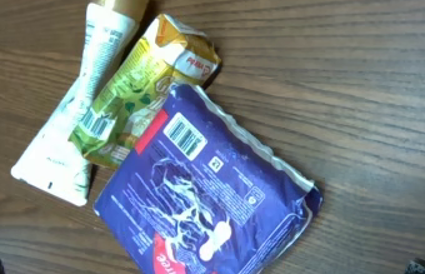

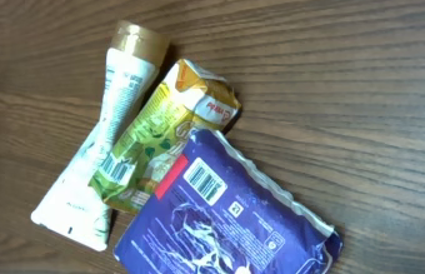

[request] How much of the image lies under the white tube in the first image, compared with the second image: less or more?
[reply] more
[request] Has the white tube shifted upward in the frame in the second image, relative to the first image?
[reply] no
